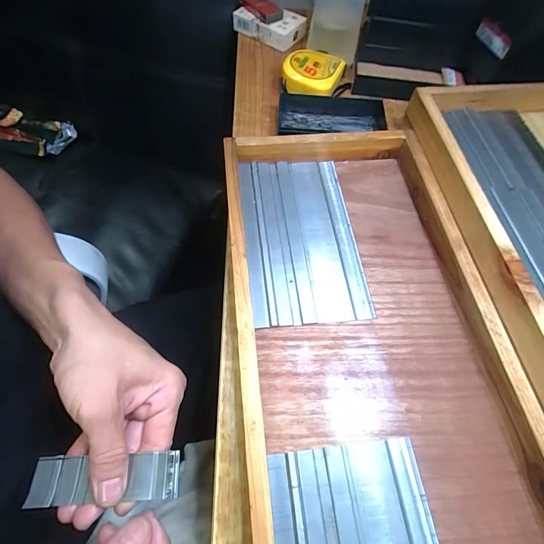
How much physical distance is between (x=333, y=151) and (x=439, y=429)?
0.901ft

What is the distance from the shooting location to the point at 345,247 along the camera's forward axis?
31.4 centimetres

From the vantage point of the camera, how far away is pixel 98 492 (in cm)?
21.9

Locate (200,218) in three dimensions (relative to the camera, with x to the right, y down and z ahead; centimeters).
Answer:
(-17.0, -12.9, 79.5)

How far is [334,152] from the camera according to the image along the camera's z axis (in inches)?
14.10

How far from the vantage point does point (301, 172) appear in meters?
0.355

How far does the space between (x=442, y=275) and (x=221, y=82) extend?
0.640 m

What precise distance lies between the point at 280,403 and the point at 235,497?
0.065m

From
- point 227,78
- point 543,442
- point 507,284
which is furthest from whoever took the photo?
point 227,78

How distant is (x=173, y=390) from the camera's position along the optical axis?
0.252m

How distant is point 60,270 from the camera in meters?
0.269

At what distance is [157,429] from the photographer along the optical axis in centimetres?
24.0

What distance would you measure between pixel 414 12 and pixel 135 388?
0.528m

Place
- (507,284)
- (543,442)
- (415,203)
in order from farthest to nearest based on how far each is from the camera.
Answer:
(415,203) > (507,284) > (543,442)

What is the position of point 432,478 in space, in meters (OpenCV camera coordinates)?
(0.109, 0.141, 0.227)

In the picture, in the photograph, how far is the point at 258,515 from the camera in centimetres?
19.0

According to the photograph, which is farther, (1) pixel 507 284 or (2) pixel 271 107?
(2) pixel 271 107

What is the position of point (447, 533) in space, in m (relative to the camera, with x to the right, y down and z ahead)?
(0.112, 0.167, 0.213)

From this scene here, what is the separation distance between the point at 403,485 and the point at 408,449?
23 mm

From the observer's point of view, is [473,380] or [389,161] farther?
[389,161]

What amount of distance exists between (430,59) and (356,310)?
1.314ft

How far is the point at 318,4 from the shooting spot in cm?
41.2

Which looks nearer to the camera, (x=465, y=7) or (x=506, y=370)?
(x=506, y=370)
